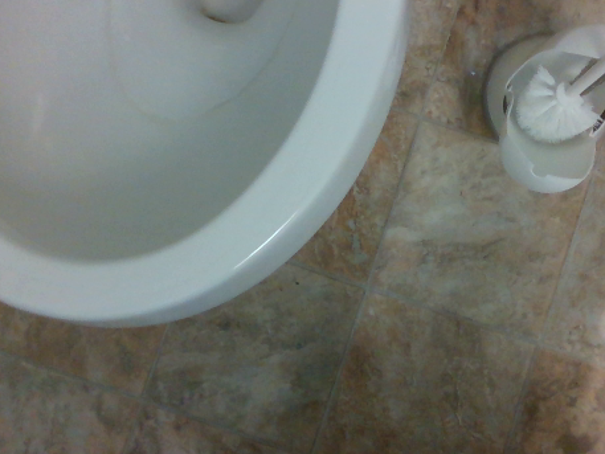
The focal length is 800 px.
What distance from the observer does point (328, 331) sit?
0.891 metres

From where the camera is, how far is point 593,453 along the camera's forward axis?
87.2 cm

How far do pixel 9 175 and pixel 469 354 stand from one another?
0.514 meters

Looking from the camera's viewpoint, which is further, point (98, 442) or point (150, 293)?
point (98, 442)

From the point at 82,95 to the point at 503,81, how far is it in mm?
429

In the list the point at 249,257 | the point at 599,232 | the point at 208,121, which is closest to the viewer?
the point at 249,257

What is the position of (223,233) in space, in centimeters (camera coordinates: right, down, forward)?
(-5.2, 0.4, 52.6)

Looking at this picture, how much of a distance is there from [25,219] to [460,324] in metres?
0.485

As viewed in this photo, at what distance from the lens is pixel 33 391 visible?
2.995 feet

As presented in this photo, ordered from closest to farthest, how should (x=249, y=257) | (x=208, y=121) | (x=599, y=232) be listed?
(x=249, y=257), (x=208, y=121), (x=599, y=232)

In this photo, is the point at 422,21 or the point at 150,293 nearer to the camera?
the point at 150,293

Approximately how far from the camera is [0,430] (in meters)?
0.917

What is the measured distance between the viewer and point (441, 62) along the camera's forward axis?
88.2 centimetres

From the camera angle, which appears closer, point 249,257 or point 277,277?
point 249,257

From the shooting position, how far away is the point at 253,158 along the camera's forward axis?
0.617 metres

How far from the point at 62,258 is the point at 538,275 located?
531 millimetres

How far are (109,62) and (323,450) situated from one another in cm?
47.3

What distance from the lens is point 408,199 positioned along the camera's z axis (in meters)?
0.885

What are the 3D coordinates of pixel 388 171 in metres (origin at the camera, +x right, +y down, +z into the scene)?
(0.096, -0.062, 0.886)

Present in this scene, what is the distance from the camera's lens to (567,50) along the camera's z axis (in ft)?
2.286

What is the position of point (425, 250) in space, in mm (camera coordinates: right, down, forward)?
(136, 26, 885)

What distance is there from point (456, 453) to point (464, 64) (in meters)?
0.425

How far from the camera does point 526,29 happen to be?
2.873 ft
